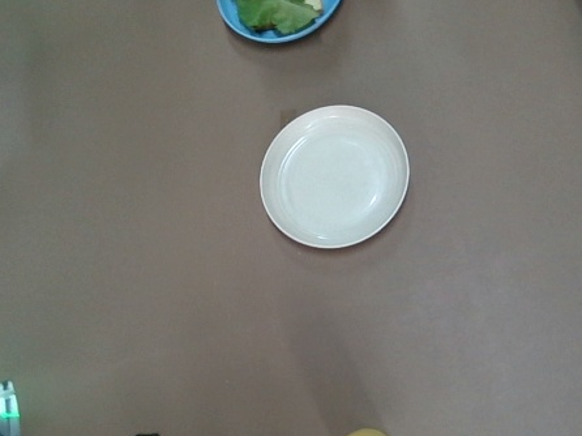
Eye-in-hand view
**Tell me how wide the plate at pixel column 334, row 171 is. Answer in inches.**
roughly 7.8 in

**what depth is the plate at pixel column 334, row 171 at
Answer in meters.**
roughly 0.679 m

